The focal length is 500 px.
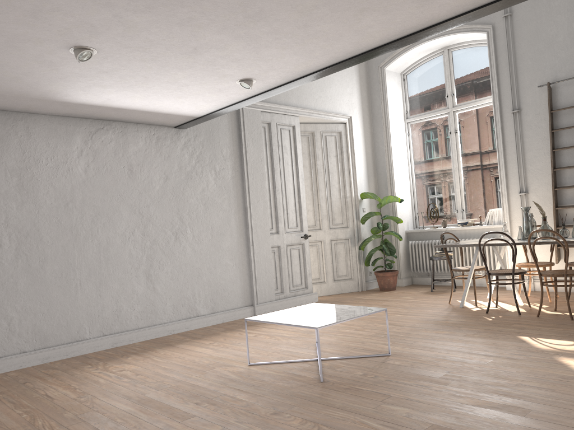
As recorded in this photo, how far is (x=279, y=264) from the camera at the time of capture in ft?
23.3

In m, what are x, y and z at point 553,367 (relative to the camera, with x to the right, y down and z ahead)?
(1.88, 1.04, 3.51)

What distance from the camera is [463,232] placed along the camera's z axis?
311 inches

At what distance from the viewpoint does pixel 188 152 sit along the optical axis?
614 cm

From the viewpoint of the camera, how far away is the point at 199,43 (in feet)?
11.4

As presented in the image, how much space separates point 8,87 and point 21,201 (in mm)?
1193

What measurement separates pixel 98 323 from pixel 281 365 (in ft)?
7.43

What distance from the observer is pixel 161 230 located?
582cm

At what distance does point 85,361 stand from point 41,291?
82cm

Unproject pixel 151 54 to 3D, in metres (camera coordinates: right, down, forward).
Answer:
(-0.99, -1.20, 3.61)

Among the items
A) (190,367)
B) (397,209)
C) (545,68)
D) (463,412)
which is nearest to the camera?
(463,412)

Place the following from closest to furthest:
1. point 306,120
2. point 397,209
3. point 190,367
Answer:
point 190,367, point 306,120, point 397,209

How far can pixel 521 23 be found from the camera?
6862 millimetres

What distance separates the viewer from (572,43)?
21.0 feet

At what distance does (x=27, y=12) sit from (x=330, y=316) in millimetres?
2906

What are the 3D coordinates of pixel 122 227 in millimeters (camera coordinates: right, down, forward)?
(-1819, 86, 5495)

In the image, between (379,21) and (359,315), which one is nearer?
(379,21)

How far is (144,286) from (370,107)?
5202 mm

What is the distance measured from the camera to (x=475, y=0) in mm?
3136

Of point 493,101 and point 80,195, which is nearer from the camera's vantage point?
point 80,195

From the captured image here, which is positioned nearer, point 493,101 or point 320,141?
point 493,101

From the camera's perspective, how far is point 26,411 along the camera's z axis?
3428 mm

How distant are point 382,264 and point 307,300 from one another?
77.0 inches
